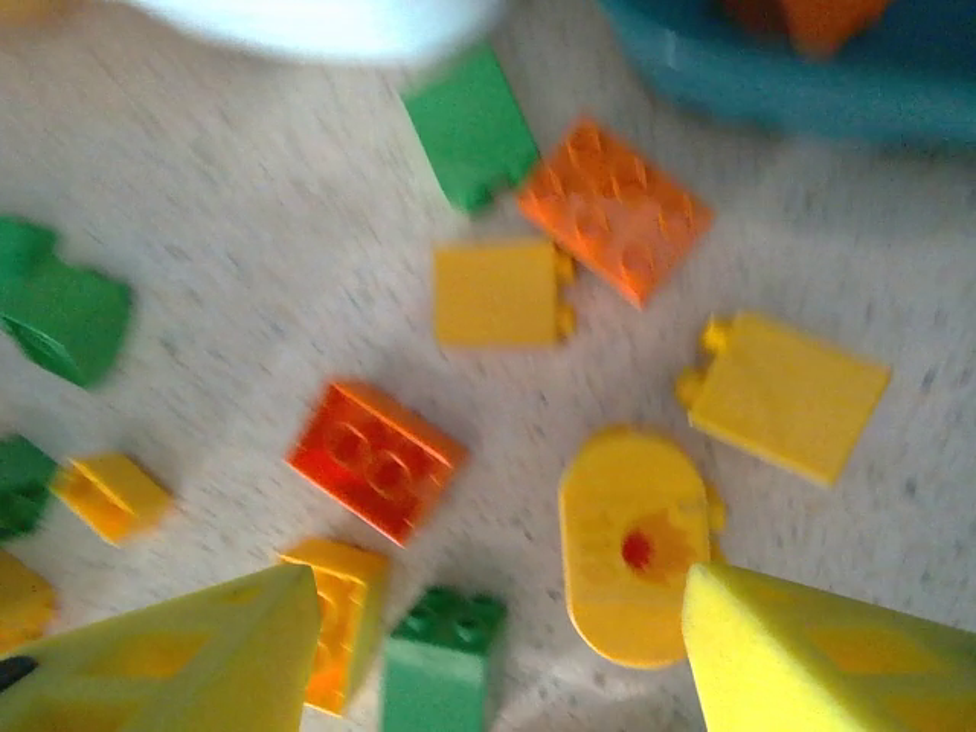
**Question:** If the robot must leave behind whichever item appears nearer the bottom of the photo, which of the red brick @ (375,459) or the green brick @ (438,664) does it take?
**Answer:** the red brick

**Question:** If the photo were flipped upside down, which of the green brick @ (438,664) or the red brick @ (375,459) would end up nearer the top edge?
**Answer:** the green brick

